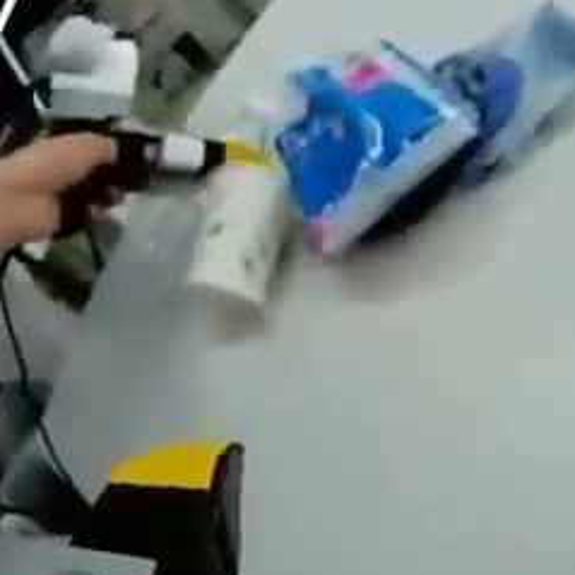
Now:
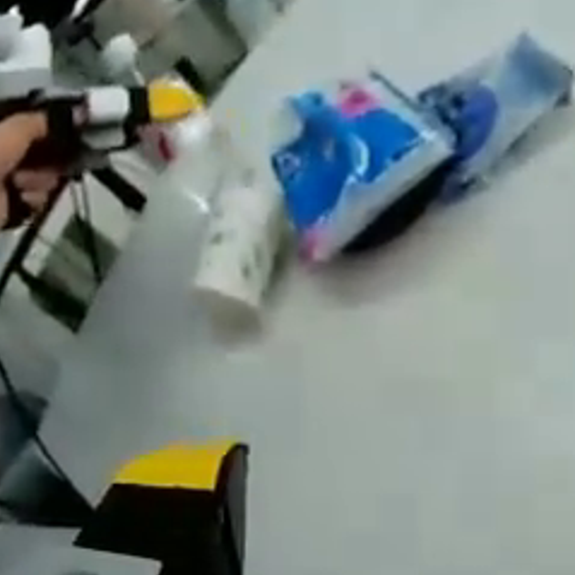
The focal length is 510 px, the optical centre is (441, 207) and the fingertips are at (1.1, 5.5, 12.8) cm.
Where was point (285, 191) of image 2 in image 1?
[290, 174]
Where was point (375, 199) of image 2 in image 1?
[392, 185]
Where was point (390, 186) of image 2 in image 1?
[409, 170]
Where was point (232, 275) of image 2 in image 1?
[232, 268]
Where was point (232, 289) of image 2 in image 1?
[232, 284]
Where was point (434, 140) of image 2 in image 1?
[455, 118]
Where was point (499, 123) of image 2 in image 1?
[525, 99]
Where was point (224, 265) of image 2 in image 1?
[224, 258]
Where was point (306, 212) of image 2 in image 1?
[314, 198]
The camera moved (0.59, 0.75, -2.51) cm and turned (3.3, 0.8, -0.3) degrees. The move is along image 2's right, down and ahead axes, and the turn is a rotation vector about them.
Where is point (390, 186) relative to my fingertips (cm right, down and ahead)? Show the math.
Same point in image 1: (409, 170)
Lens distortion: small
Without the rotation = (409, 170) rotated by (-3.3, -0.8, 0.3) degrees = (402, 199)
Shift in y = 199 - 186 = 13 px
Pixels from centre = 199 - 207 = -8 px
Depth = (focal length * move down - pixels from centre * move ahead) / shift = (510 * 0.75 - (-8) * (-2.51)) / 13 = (382.5 - 20.08) / 13 = 362.42 / 13 = 27.9 cm
Right of the camera = (x - centre x) * depth / focal length = (390 - 441) * 27.9 / 510 = -2.8 cm
Down from the camera = (y - centre y) * depth / focal length = (186 - 207) * 27.9 / 510 = -1.1 cm
Offset = (right, down, depth) - fingertips = (-2.8, -1.1, 27.9) - (1.1, 5.5, 12.8) = (-3.9, -6.6, 15.1) cm
Would closing now pinch that exact spot? no
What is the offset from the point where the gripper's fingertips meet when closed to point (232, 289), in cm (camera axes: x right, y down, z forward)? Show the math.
Same point in image 1: (232, 284)
Lens distortion: too large to triangulate
Estimated depth ≈ 30.5 cm
Right of the camera ≈ -13.5 cm
Down from the camera ≈ 5.3 cm
Offset = (right, down, depth) - fingertips = (-13.5, 5.3, 30.5) - (1.1, 5.5, 12.8) = (-14.6, -0.2, 17.7) cm
Would closing now pinch that exact spot? no
